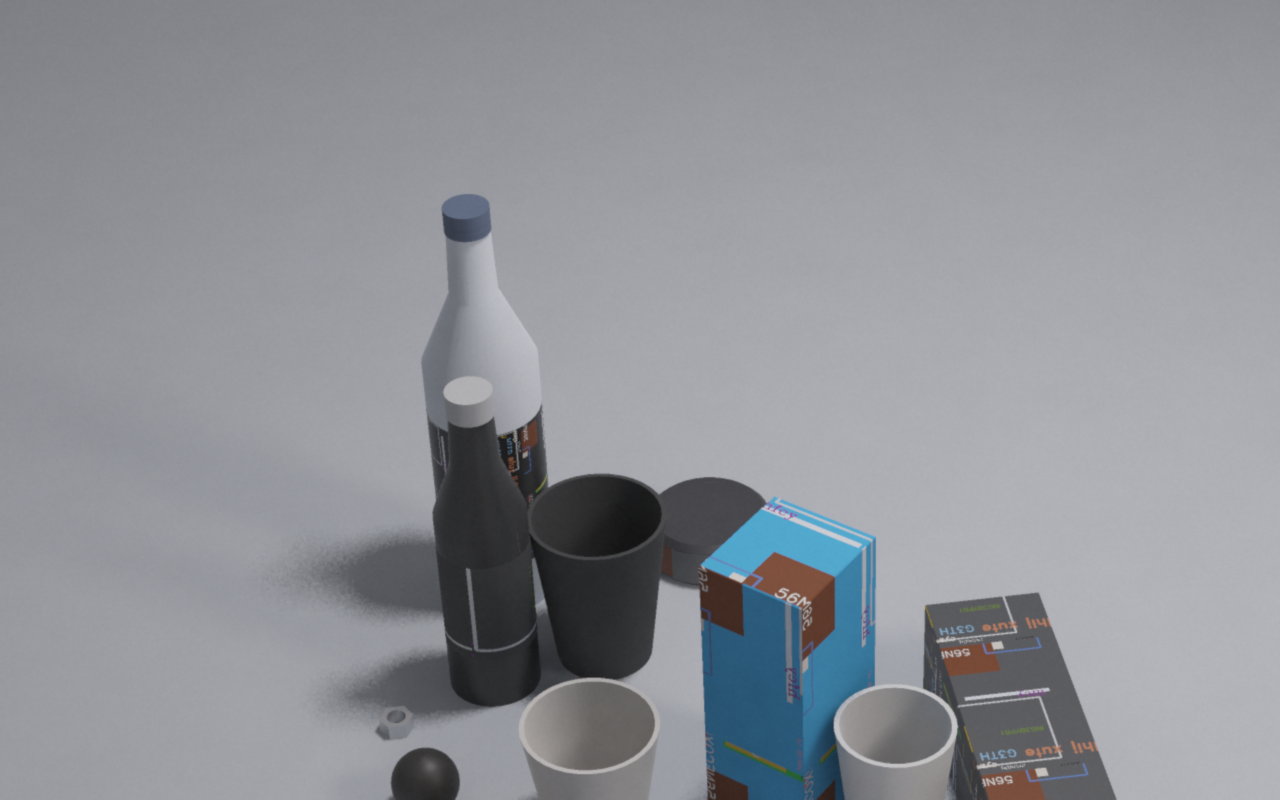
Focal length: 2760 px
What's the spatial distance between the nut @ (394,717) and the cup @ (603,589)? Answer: A straight line from the nut @ (394,717) to the cup @ (603,589) would be 0.5 feet long.
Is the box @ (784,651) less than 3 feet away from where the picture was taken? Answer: no
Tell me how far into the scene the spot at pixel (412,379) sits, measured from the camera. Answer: From the lens, the spot at pixel (412,379) is about 6.9 feet away.
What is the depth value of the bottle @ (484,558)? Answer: From where the picture was taken, the bottle @ (484,558) is about 5.6 feet away.
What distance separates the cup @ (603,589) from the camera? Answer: The image puts the cup @ (603,589) at a depth of 5.7 feet.
